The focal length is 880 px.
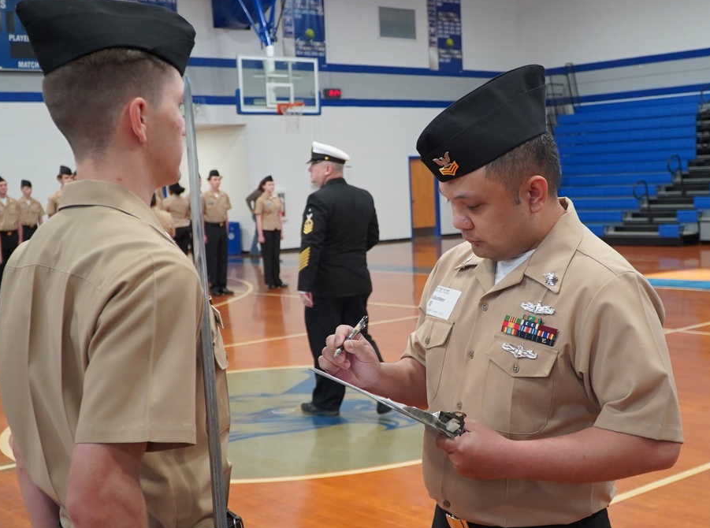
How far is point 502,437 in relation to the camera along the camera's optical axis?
1.74m

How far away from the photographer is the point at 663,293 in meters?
11.2

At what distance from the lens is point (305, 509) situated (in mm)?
4448

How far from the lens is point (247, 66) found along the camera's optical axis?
18.9m

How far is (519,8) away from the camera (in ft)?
82.2

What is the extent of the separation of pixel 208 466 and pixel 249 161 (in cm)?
1895

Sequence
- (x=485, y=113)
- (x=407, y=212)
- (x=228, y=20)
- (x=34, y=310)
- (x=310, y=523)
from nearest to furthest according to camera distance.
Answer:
1. (x=34, y=310)
2. (x=485, y=113)
3. (x=310, y=523)
4. (x=228, y=20)
5. (x=407, y=212)

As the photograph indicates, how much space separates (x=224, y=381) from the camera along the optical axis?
159 centimetres

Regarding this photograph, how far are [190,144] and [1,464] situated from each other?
4.74 metres

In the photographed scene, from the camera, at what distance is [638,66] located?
22480mm

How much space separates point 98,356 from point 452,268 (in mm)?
1103

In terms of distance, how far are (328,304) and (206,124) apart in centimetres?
1427

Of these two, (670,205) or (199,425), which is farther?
(670,205)

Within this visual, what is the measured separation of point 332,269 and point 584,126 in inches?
706

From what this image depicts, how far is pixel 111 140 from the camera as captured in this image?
59.1 inches

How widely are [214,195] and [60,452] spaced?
44.0 feet

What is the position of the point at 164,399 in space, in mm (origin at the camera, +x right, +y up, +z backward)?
(-293, -209, -1351)

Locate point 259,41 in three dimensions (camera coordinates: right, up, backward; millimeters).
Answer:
(-2190, 5110, -20274)

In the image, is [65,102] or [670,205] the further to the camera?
[670,205]

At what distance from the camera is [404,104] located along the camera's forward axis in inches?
893

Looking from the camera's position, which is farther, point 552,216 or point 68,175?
point 68,175

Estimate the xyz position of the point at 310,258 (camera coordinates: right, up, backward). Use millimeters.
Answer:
(-309, 36, -6173)

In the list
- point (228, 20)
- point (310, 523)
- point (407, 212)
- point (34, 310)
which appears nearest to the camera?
point (34, 310)
